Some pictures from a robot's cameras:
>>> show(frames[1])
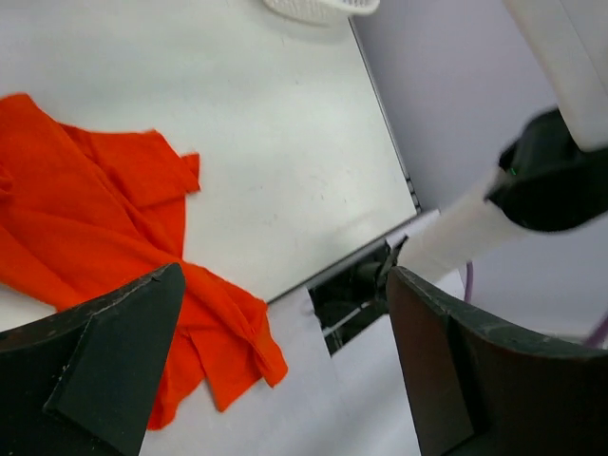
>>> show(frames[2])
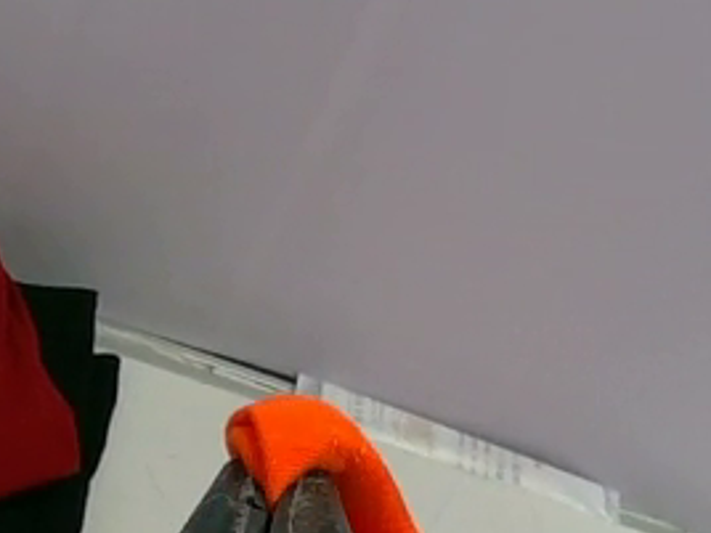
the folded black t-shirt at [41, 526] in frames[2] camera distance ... 0.647 metres
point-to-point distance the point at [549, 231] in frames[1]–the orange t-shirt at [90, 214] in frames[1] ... 0.433 metres
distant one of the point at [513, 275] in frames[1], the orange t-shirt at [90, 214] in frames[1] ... the point at [513, 275] in frames[1]
